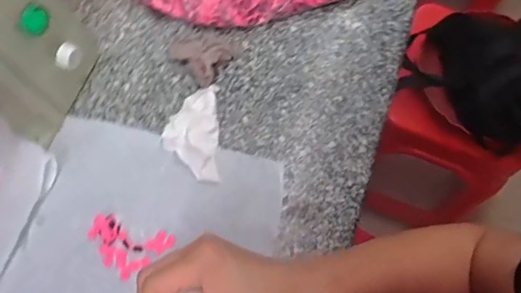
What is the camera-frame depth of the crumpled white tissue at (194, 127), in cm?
49.2
